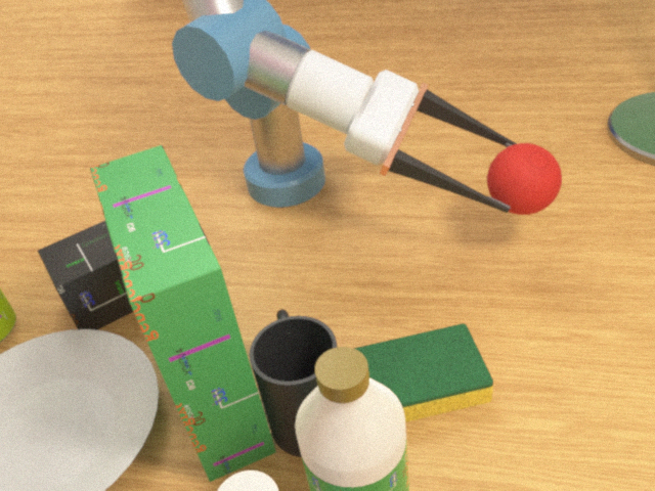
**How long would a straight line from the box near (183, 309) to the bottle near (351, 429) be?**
~12.5 cm

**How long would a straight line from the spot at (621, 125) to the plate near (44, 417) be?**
~70.4 cm

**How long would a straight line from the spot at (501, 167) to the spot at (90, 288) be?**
~39.8 cm

